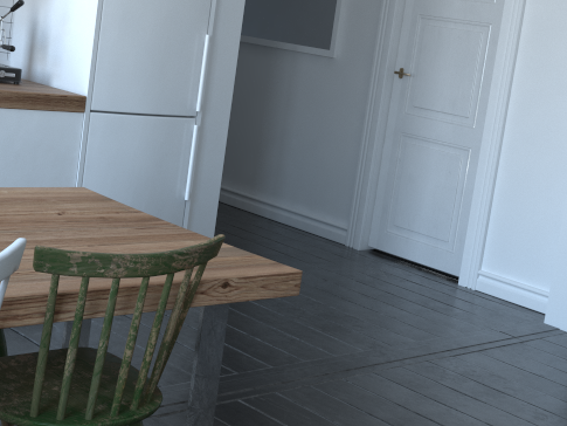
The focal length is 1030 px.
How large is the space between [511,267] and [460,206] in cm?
52

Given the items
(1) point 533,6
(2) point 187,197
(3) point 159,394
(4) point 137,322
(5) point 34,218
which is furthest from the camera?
(1) point 533,6

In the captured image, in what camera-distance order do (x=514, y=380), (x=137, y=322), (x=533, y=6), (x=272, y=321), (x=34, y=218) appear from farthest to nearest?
(x=533, y=6)
(x=272, y=321)
(x=514, y=380)
(x=34, y=218)
(x=137, y=322)

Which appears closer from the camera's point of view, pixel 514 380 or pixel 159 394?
pixel 159 394

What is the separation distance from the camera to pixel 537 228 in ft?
18.0

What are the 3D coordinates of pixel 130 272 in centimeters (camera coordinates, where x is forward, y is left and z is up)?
(211, 31, -12)

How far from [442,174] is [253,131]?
167cm

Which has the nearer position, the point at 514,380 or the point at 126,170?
the point at 514,380

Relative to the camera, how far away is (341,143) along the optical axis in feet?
21.5

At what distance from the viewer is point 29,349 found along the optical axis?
391cm

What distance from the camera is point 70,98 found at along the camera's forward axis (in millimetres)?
4474

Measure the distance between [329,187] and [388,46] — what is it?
1.02m

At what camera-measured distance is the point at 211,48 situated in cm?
499

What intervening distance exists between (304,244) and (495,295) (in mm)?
1299

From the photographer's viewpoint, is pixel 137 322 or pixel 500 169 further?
pixel 500 169

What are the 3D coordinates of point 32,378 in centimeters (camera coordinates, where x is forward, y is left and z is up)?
(240, 56, -37)

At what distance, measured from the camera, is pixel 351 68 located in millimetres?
6465

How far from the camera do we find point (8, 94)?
429cm

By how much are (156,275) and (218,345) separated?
0.53 meters

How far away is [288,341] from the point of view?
4397 millimetres

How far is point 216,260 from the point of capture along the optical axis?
8.43 ft

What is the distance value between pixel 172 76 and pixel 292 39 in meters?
2.20

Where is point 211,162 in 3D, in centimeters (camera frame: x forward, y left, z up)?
(515, 36, 25)
